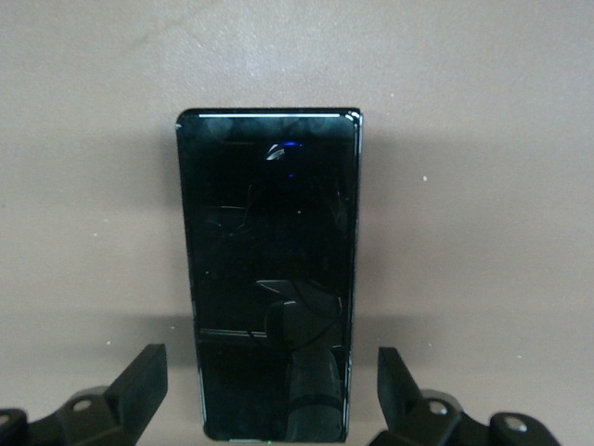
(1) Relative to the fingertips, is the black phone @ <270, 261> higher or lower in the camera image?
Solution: Higher.
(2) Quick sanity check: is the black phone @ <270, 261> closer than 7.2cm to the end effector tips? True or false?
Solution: True.
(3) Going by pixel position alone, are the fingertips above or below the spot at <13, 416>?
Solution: Above.
